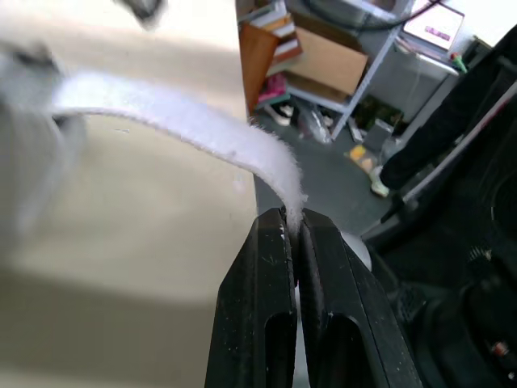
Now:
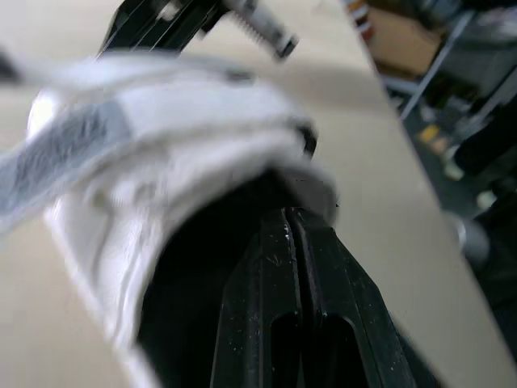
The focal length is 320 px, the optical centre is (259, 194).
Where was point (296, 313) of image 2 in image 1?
on the gripper
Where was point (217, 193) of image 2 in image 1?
out of view
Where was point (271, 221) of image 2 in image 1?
on the gripper
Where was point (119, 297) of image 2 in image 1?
out of view
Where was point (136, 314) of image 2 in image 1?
out of view
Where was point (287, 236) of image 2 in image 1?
on the gripper
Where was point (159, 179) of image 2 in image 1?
out of view
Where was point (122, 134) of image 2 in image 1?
out of view
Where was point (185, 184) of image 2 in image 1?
out of view
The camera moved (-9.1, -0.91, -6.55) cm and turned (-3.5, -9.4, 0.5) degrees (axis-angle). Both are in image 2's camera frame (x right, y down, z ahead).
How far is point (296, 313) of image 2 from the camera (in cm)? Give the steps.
In image 1: it moves with the camera, so can't triangulate
Depth by eye ≈ 5.8 cm
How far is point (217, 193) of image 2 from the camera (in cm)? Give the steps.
In image 1: out of view, so can't triangulate
Depth by eye ≈ 8.3 cm
